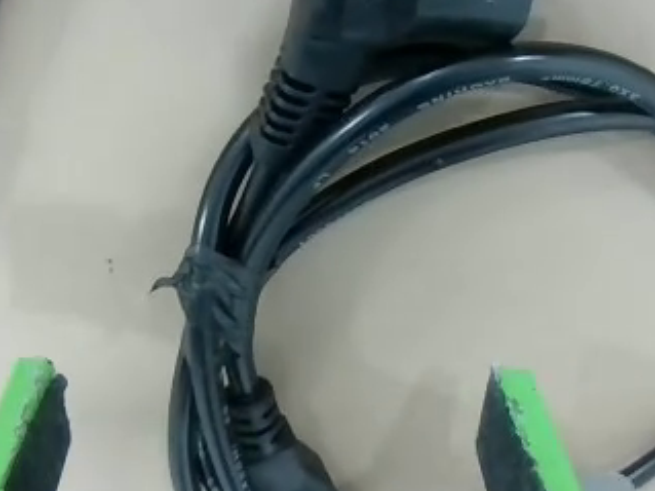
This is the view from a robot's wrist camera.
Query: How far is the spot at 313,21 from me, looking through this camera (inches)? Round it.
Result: 5
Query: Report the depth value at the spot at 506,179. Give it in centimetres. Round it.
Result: 15
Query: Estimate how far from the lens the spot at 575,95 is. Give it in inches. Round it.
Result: 6
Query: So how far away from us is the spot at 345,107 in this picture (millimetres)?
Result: 127
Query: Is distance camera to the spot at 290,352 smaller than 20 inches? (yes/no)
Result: yes
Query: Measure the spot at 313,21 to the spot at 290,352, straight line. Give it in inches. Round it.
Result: 3
